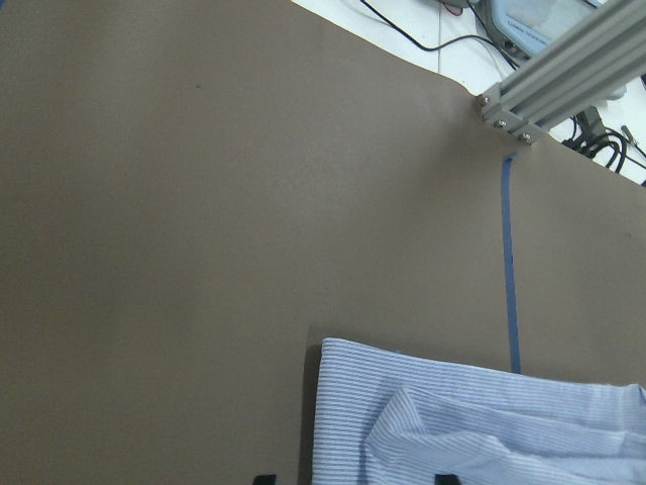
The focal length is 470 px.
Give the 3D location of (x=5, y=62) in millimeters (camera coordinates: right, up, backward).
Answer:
(-175, 101, -257)

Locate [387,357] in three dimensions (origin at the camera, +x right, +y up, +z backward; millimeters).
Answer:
(40, -71, -298)

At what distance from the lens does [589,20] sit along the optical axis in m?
0.35

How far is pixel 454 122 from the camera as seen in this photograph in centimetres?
42.3

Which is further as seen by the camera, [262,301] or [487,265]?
[487,265]

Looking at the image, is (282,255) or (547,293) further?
(547,293)

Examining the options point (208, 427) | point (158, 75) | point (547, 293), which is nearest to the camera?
point (208, 427)

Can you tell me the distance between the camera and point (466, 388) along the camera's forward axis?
32.3cm

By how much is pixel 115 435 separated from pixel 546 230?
38.5cm

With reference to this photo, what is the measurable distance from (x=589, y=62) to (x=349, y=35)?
0.629 ft

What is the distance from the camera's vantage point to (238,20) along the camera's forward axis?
0.34 metres

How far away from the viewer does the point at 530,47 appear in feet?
2.25

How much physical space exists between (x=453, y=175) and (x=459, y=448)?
0.705 feet

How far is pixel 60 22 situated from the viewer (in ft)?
0.92

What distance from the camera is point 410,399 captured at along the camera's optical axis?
0.30 metres

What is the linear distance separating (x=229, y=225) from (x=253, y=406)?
0.349 feet

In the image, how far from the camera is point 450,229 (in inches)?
14.79

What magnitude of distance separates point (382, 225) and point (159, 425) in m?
0.20

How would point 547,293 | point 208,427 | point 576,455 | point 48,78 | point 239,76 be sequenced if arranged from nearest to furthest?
point 208,427 < point 48,78 < point 239,76 < point 576,455 < point 547,293

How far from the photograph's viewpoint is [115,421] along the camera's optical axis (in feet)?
0.74

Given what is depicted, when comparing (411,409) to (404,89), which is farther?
(404,89)

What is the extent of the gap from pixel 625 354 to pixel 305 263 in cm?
32.5

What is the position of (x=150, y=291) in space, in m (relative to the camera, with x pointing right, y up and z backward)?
(-0.093, -0.025, -0.253)
